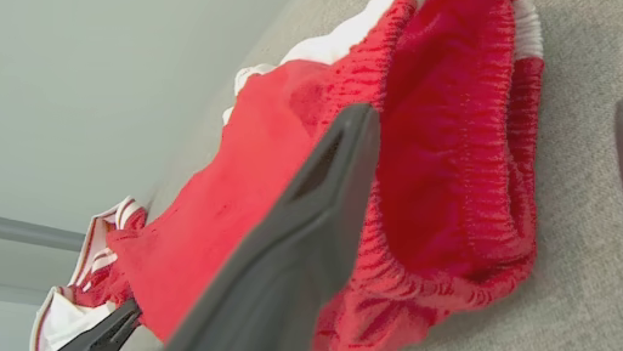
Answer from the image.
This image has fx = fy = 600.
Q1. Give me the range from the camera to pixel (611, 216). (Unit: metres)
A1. Around 0.148 m.

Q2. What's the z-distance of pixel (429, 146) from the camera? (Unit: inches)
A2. Around 6.7 in.

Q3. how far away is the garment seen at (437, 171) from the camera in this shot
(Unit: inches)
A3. Around 6.7 in.

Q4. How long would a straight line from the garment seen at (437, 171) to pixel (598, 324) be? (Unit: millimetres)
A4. Around 58 mm.

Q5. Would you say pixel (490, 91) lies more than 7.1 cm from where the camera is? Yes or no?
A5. Yes.

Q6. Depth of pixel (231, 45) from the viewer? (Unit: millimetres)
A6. Around 894 mm.

